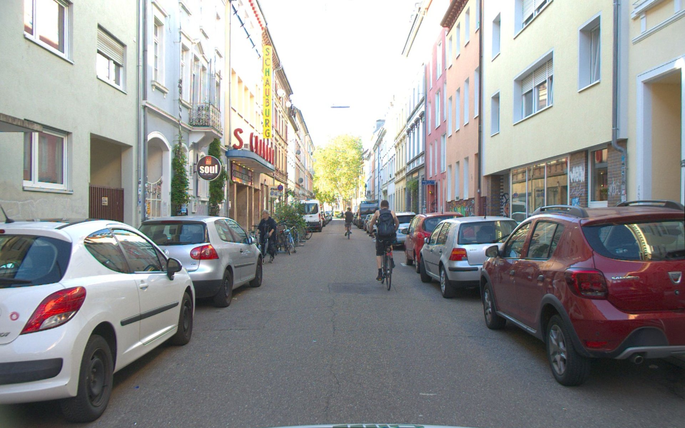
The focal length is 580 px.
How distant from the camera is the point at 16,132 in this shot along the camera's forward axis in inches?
370

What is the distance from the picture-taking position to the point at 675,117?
1133 centimetres

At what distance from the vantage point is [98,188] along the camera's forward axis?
14821mm

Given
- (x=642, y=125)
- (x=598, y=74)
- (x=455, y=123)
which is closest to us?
(x=642, y=125)

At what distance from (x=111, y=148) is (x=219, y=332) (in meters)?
11.2

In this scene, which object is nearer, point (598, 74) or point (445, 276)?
point (445, 276)

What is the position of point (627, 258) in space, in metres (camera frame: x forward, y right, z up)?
(5.00, 2.42, -0.40)

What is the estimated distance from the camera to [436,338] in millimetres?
7154

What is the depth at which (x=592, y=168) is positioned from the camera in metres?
13.9

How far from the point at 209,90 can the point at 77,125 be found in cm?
1331

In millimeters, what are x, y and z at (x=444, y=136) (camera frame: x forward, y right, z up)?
(33745, 5612, 4133)

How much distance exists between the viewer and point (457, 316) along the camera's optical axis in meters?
8.81

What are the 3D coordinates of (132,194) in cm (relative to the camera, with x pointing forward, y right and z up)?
(1666, -622, 45)

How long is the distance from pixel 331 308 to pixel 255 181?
103ft

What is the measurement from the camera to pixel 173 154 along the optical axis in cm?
2054

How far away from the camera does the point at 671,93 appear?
37.3 feet

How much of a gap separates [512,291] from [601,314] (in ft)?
6.70

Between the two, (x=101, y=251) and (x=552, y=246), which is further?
(x=552, y=246)

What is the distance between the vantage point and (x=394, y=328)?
7.83 metres

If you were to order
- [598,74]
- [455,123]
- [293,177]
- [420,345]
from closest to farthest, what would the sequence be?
[420,345] → [598,74] → [455,123] → [293,177]

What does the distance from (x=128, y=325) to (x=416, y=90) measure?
41851 millimetres

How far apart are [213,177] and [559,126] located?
544 inches

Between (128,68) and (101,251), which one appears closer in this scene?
(101,251)
